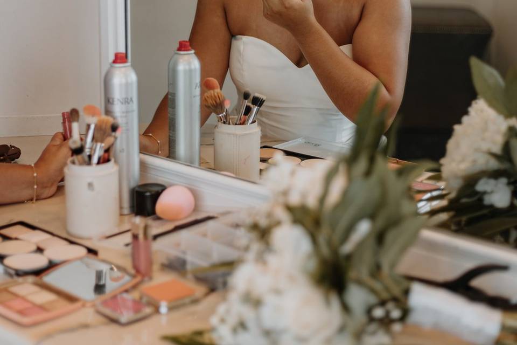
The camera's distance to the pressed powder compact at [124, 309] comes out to 1.21 m.
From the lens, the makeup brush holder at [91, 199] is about 1.40 m away.
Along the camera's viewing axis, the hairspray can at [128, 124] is 1.46 m out.
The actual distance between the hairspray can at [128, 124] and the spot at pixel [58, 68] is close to 0.37 m.
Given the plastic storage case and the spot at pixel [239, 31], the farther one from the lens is the spot at pixel [239, 31].
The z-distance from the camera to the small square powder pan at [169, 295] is 1.24 m.
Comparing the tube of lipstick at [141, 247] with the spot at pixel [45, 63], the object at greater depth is the spot at pixel [45, 63].
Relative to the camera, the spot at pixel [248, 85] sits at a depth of 1.55 m.
